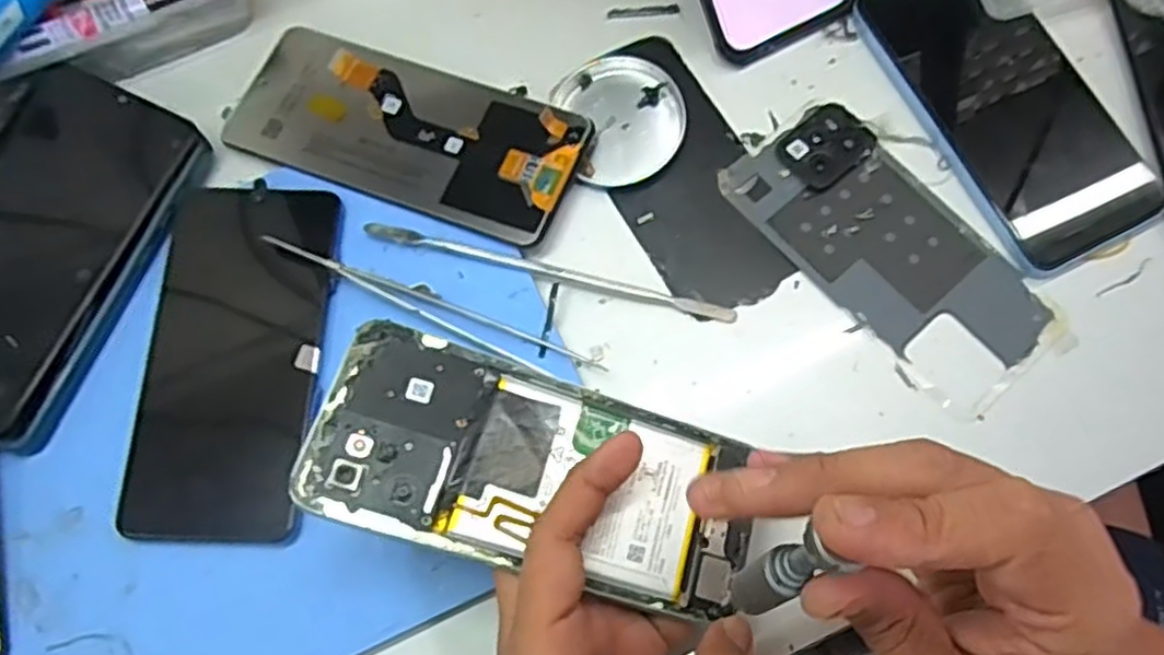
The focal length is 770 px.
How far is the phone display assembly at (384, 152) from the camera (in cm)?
36.3
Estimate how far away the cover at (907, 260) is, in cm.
35.8
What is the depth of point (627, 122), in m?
0.362
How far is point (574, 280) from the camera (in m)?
0.344
